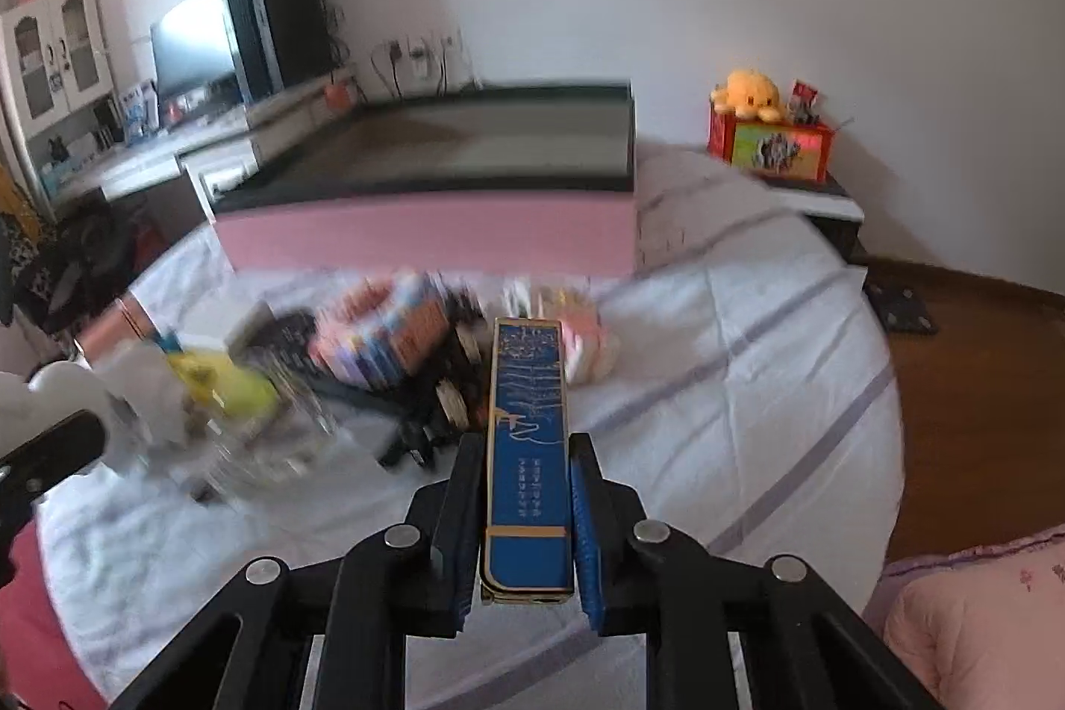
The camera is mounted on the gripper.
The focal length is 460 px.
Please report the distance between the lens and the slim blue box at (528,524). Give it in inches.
3.5in, roughly.
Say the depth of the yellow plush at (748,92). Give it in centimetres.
It's about 92.0cm away.
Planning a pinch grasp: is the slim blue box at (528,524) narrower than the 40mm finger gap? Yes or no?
Yes.
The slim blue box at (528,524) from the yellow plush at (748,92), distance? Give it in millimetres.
About 1181mm.
